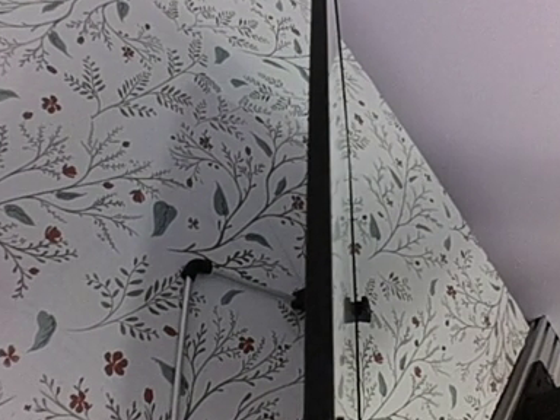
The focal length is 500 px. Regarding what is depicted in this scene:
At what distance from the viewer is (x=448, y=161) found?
2.384 feet

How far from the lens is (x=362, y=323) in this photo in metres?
0.448

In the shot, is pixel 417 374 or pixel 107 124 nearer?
pixel 107 124

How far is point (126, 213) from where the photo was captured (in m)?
0.353

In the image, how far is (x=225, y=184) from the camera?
1.407 ft

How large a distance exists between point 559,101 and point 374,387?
0.466 m

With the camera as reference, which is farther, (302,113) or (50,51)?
(302,113)

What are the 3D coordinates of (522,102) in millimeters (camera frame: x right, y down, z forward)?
(341, -150, 632)

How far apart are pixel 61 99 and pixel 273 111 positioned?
23.3 cm

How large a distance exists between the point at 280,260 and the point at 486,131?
421 millimetres

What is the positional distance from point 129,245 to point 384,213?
0.313 metres

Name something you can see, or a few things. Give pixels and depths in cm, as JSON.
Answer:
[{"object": "slim metal prop", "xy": [180, 352], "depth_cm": 32.4}]

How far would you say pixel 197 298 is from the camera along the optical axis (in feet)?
1.169

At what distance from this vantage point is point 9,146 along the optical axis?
31.5cm

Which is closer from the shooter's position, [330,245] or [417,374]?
[330,245]

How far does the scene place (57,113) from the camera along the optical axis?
35.4 centimetres

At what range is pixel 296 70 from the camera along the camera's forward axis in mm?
595

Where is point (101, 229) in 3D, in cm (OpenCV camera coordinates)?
(-12.5, 1.4, 33.3)
